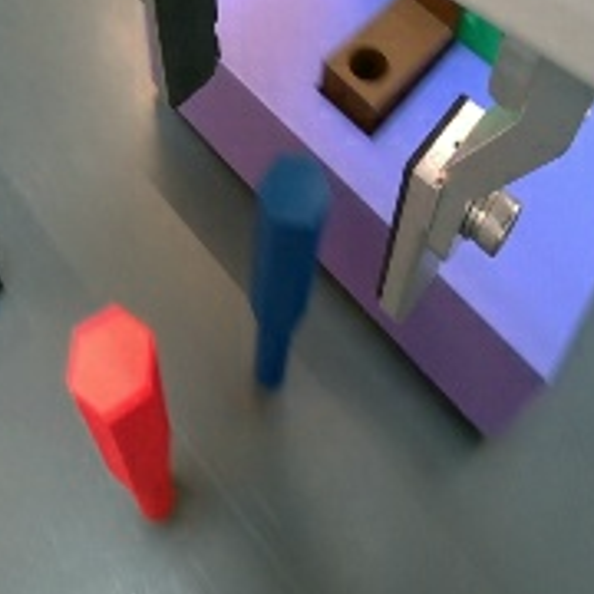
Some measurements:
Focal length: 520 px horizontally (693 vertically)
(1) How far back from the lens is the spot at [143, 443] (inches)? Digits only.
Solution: 5.6
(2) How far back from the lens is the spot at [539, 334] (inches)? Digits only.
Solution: 7.9
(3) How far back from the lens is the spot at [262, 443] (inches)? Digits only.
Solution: 8.9
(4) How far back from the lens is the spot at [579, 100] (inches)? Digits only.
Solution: 3.4
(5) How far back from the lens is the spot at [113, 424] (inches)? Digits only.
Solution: 4.9
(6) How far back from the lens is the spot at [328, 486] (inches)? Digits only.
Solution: 8.8
